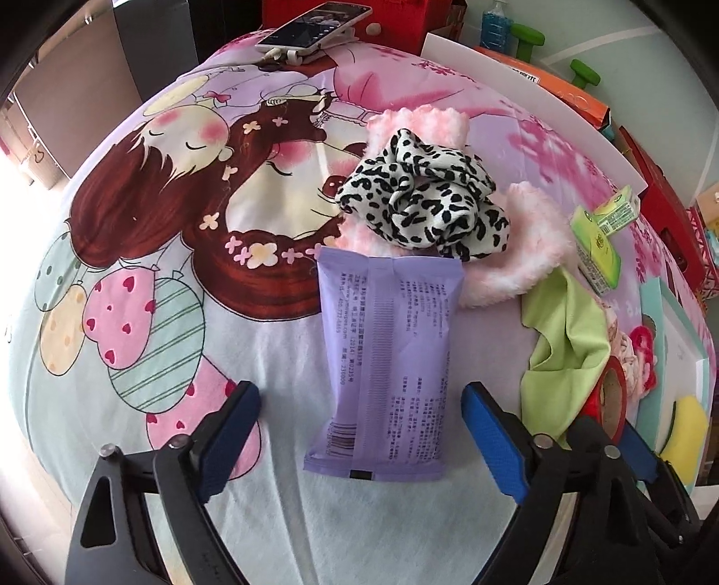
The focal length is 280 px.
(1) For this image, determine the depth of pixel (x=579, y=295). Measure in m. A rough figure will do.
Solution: 0.11
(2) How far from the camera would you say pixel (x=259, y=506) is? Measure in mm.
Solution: 100
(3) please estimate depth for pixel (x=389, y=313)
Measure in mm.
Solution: 103
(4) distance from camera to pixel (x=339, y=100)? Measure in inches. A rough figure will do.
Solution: 7
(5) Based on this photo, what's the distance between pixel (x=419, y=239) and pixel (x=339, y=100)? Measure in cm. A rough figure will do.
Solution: 16
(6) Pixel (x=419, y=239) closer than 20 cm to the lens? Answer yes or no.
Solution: yes
